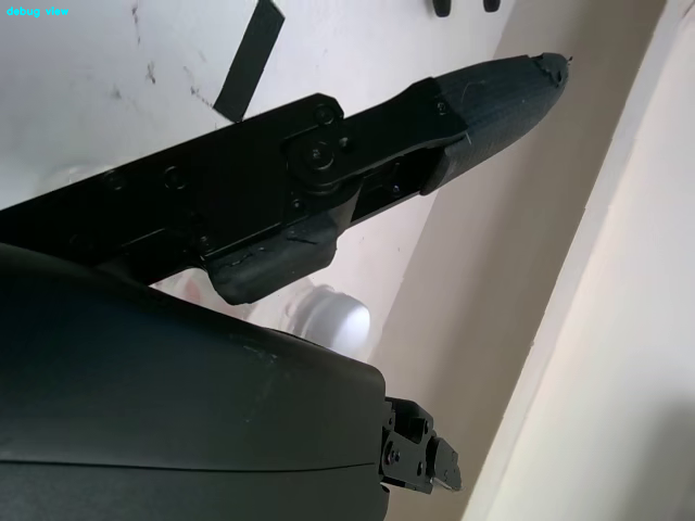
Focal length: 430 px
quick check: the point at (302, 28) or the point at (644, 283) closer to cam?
The point at (302, 28), I think.
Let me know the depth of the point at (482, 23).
Approximately 0.63 m.
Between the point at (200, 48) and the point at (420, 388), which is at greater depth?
It would be the point at (420, 388).
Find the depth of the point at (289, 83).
0.33 m, roughly.
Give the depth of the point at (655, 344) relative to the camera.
Somewhere near 0.82 m.
